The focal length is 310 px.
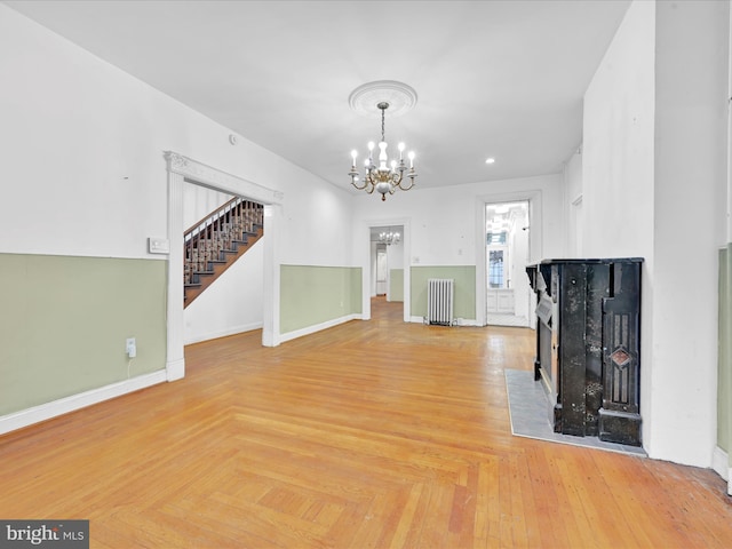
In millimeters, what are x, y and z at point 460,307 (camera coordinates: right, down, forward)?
(1939, 670, 6445)

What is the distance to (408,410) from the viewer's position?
95.3 inches

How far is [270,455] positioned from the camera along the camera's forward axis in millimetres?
1802

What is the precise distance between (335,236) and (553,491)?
559cm

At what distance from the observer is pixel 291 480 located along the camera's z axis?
62.0 inches

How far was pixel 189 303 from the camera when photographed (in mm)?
4887

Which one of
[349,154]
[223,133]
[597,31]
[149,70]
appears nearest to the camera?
[597,31]

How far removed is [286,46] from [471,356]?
3.80 m

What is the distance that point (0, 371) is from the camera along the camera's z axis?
2.07 m

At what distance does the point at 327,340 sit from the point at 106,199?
3326 mm

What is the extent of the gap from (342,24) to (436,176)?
3981mm

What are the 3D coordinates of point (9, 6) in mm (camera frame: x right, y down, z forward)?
(-2392, -1800, 2105)

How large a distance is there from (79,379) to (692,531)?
12.4 feet

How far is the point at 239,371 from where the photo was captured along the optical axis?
3.43m

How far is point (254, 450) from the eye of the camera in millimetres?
1863

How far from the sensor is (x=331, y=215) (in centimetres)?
638

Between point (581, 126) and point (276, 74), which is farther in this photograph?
point (581, 126)

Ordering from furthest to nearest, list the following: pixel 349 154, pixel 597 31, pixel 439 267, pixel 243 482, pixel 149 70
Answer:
1. pixel 439 267
2. pixel 349 154
3. pixel 149 70
4. pixel 597 31
5. pixel 243 482

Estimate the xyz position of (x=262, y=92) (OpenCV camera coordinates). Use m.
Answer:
(-1.03, -1.82, 3.13)

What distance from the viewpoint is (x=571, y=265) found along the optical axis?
2014 mm

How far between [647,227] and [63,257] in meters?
3.99

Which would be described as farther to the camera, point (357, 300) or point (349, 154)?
point (357, 300)

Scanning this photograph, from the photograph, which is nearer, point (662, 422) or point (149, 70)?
point (662, 422)
